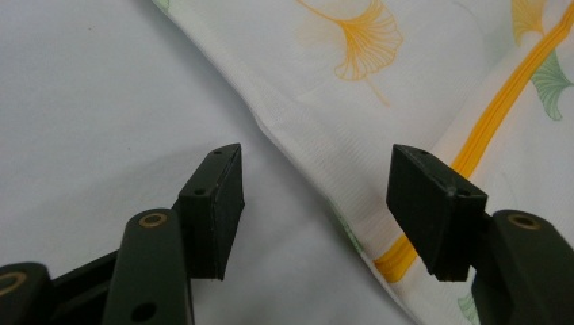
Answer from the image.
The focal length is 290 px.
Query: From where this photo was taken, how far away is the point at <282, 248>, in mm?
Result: Roughly 111 mm.
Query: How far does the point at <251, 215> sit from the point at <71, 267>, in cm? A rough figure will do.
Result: I'd say 6 cm.
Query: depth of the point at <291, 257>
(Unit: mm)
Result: Its depth is about 111 mm.
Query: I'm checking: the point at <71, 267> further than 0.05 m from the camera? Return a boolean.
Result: true
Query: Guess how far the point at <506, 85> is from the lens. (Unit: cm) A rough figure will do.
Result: 17 cm.
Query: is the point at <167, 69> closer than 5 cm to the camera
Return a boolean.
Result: false
